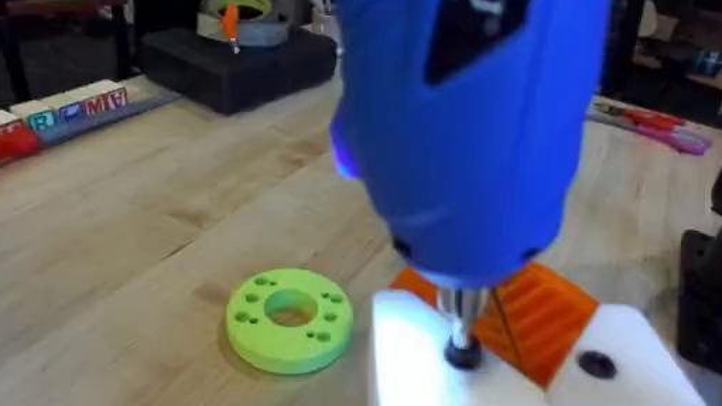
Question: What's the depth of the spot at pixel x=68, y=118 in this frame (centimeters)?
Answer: roughly 56.0 centimeters

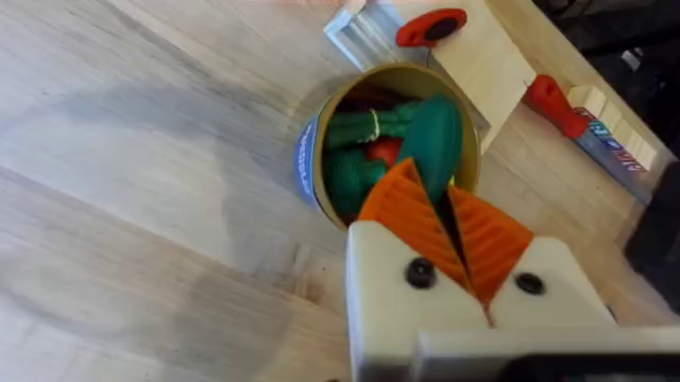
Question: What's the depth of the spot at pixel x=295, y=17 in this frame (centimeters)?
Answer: roughly 36.8 centimeters

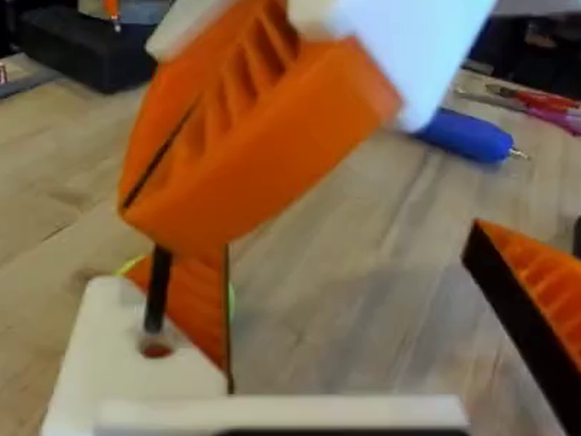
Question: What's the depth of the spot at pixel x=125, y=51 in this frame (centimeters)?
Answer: roughly 61.3 centimeters

